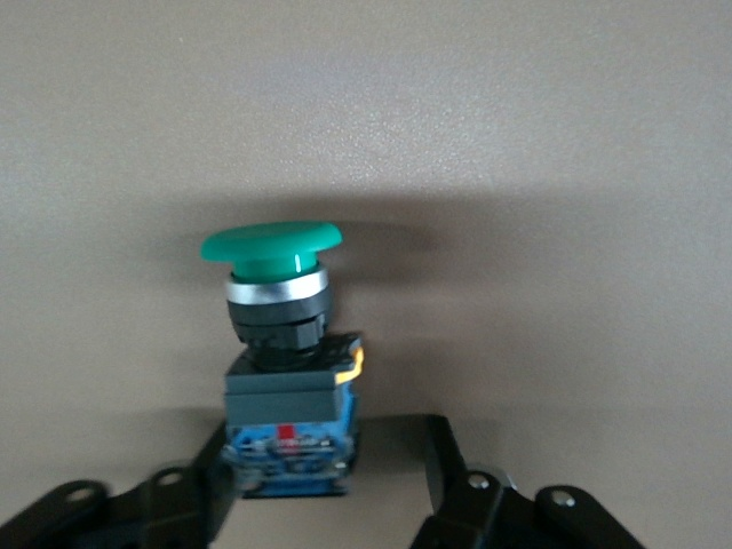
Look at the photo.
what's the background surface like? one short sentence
it's a plain, greyish-beige surface with a slight sheen.
Depth comparison between the spot at x=612, y=395 and the button located at x=279, y=332: which is farther?
spot at x=612, y=395
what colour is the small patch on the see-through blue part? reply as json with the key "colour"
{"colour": "red"}
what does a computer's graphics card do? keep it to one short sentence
it processes and draws the images shown on the screen.
Can you tell how far the spot at x=309, y=288 is from the camera, in centimetres? Number only.
12.1
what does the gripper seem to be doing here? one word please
grasping
